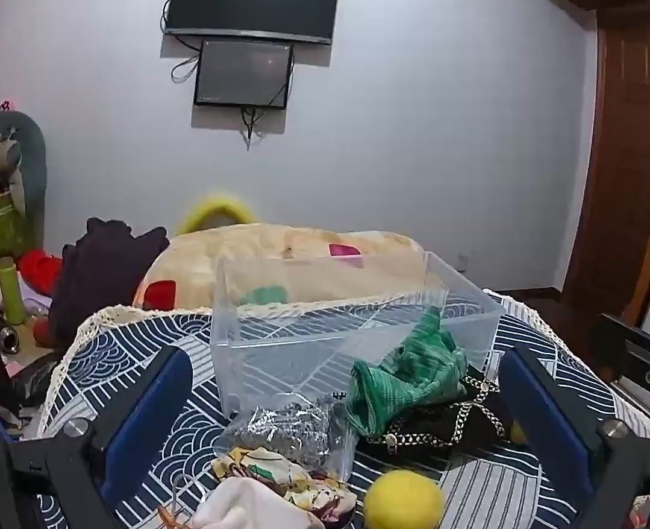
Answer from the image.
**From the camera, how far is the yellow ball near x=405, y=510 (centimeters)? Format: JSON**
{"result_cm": 17.1}

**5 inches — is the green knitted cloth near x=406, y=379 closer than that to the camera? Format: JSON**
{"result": false}

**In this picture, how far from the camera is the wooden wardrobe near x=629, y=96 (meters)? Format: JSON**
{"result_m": 1.432}

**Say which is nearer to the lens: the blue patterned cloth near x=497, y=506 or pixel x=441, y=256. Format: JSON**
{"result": "blue patterned cloth near x=497, y=506"}

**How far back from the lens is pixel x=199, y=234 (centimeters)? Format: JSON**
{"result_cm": 92.3}

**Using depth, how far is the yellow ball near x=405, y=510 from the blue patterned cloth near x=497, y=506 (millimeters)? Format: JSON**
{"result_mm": 78}

